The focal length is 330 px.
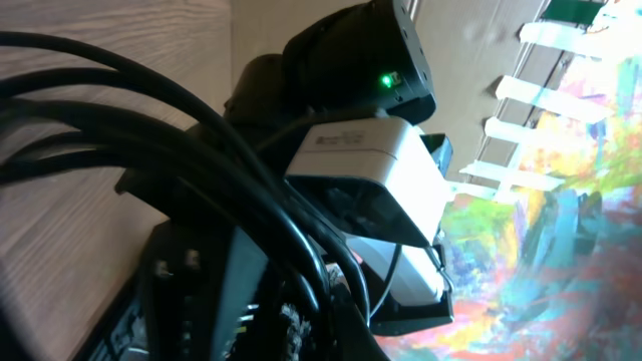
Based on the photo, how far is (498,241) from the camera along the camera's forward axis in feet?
4.07

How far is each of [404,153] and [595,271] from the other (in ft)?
5.60

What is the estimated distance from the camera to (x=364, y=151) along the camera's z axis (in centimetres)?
9.1

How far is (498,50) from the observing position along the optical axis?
0.85 m

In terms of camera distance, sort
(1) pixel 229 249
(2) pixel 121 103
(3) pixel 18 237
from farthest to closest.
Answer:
(2) pixel 121 103
(3) pixel 18 237
(1) pixel 229 249

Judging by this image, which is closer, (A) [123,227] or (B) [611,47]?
(A) [123,227]

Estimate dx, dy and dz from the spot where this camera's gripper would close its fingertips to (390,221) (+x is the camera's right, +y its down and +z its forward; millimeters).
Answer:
(23, -21, 8)

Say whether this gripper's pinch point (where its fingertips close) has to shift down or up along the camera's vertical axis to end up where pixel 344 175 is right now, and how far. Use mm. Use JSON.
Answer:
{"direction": "up", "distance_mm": 35}

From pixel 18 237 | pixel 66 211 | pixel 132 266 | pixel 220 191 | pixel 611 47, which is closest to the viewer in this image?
pixel 220 191

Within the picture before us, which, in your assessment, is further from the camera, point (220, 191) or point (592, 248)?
point (592, 248)

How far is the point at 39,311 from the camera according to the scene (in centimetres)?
33.5

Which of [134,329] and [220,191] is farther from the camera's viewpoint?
[134,329]

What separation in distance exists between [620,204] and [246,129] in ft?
4.82

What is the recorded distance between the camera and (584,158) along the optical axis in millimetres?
1039

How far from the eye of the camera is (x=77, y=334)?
0.40 meters

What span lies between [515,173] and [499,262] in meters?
0.42

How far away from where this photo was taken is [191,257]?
0.408 feet

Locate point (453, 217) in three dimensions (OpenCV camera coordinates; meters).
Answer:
(0.475, 0.129, 1.176)

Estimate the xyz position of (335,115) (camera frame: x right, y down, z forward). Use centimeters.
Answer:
(0.4, -2.2, 10.7)

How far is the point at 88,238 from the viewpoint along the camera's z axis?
39.4cm

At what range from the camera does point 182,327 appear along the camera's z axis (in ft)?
0.40

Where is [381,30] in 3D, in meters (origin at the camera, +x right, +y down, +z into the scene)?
(0.028, -0.070, 0.152)

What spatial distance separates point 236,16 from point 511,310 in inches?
63.50

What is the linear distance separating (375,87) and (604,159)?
124.2 centimetres

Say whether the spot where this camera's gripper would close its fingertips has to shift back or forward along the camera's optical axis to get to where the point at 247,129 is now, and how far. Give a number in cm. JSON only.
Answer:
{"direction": "forward", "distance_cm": 6.9}

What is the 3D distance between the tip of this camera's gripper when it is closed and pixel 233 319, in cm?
4.1

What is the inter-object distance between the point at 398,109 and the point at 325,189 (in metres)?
0.10
